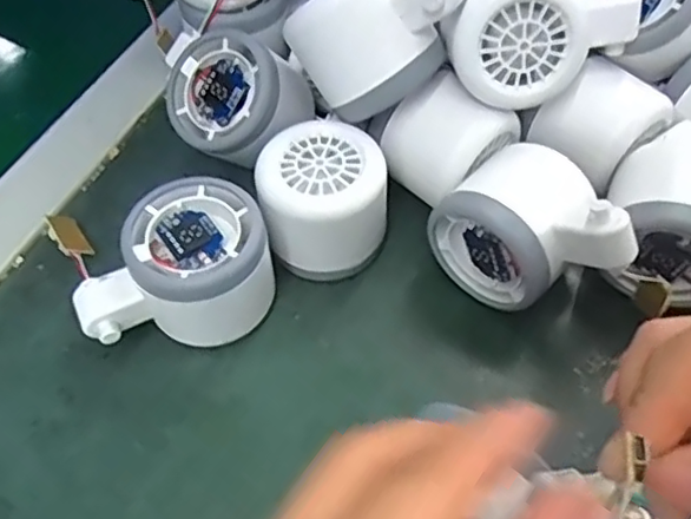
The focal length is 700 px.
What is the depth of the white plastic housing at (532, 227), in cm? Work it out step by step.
Opposite edges: (462, 289), (588, 179)
Real size ≈ 7.3 cm
Size in the image = sqrt((588 - 462)^2 + (289 - 179)^2) = 167 px
Depth = focal length * real size / size in the image = 700 * 7.3 / 167 = 30.6 cm
